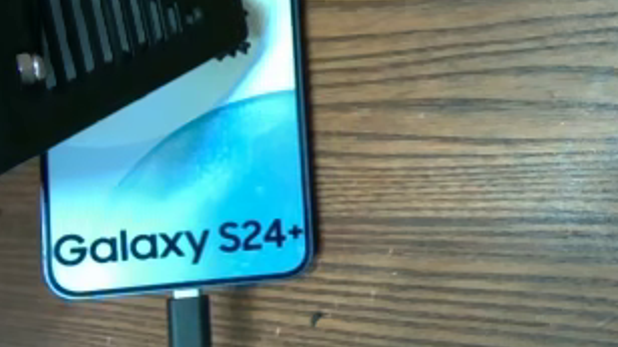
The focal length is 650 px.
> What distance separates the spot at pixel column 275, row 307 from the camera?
0.217 m
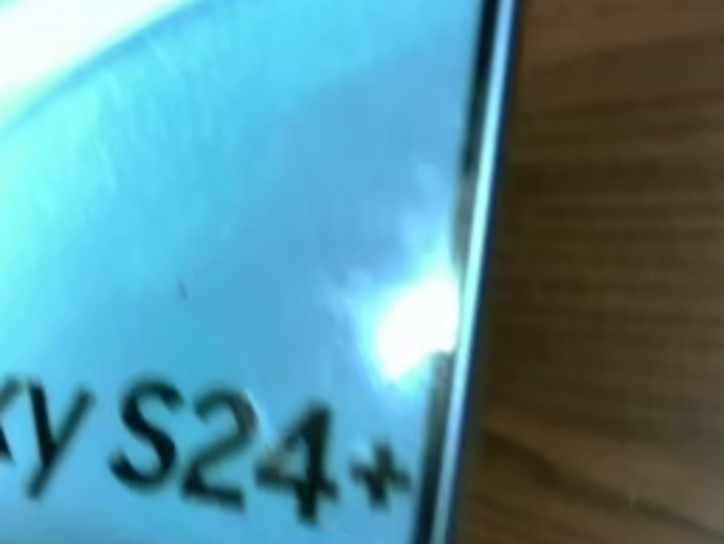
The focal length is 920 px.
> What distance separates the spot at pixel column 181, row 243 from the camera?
0.076 m
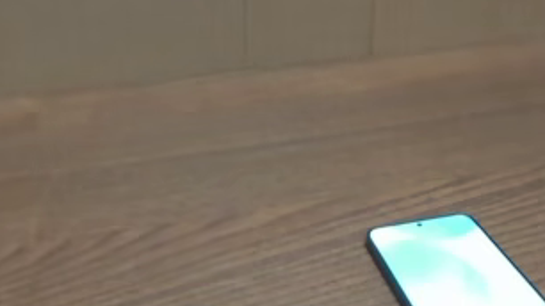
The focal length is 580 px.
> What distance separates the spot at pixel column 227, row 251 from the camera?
0.371 m
